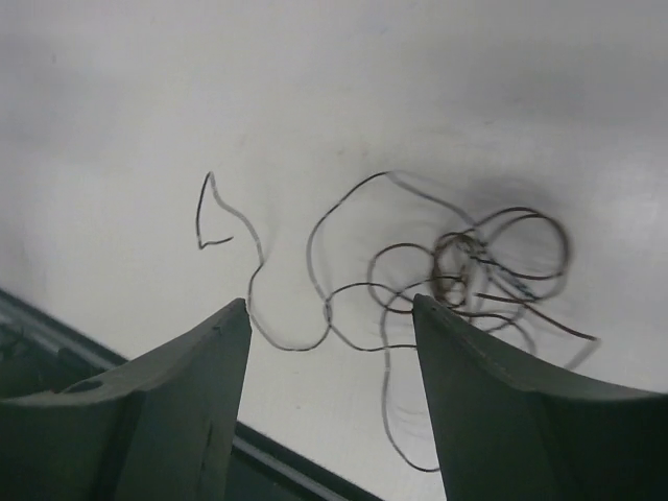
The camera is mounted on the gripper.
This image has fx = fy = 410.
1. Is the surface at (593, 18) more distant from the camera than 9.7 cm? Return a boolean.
True
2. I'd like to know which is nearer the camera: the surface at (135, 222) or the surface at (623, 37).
Closer: the surface at (623, 37)
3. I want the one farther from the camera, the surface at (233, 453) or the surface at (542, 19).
My answer is the surface at (233, 453).
